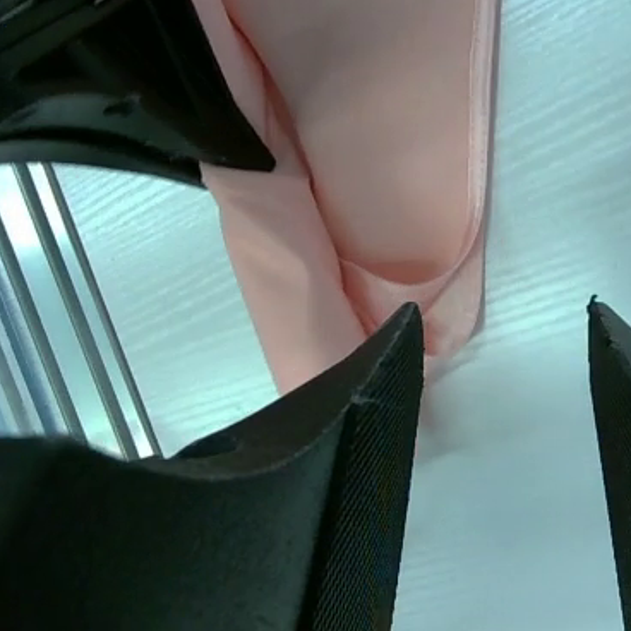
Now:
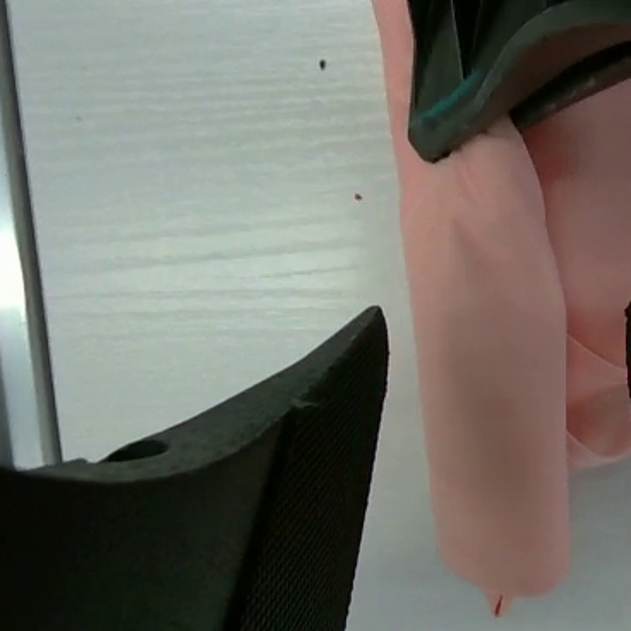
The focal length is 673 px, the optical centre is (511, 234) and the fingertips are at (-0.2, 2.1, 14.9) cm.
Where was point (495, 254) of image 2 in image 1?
[263, 259]
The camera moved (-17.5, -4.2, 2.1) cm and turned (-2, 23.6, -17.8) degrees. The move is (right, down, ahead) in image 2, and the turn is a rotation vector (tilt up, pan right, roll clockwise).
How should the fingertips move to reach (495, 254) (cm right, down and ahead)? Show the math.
In image 1: (263, 259)
Lens distortion: small
With the camera's turn undone = (263, 259) rotated by (2, -23.6, 17.8) degrees = (-120, 87)
Parallax in x = -120 - 495 = -615 px
Pixels from centre = -120 - 511 = -631 px
Depth = (focal length · move right - pixels from centre · move ahead) / parallax = (673 · (-17.5) - (-631) · 2.1) / (-615) = (-11777.5 - (-1325.1)) / (-615) = -10452.4 / (-615) = 17.0 cm
Right of the camera = (x - centre x) · depth / focal length = (495 - 511) · 17.0 / 673 = -0.4 cm
Down from the camera = (y - centre y) · depth / focal length = (254 - 234) · 17.0 / 673 = 0.5 cm
From the fingertips = (right, down, depth) - fingertips = (-0.4, 0.5, 17.0) - (-0.2, 2.1, 14.9) = (-0.2, -1.6, 2.1) cm
Between the fingers? no
